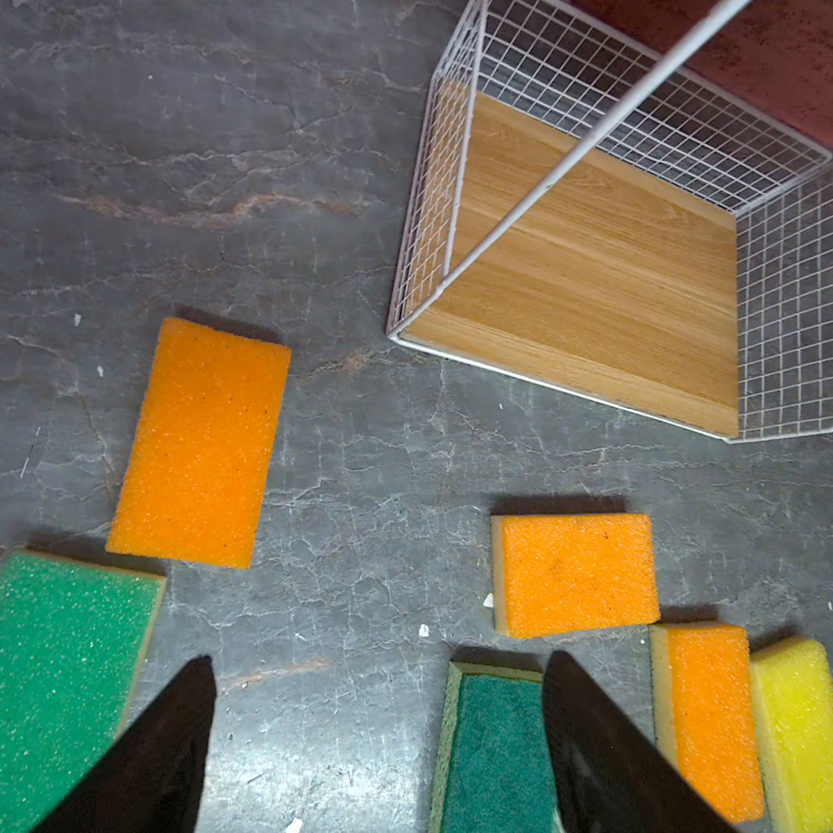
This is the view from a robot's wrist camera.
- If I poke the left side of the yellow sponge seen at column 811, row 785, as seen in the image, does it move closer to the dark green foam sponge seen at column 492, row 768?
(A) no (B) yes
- A
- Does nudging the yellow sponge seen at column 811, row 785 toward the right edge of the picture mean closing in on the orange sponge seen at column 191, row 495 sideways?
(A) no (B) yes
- A
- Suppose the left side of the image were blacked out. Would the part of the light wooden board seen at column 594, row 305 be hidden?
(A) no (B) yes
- A
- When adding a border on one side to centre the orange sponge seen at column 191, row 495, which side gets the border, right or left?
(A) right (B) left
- B
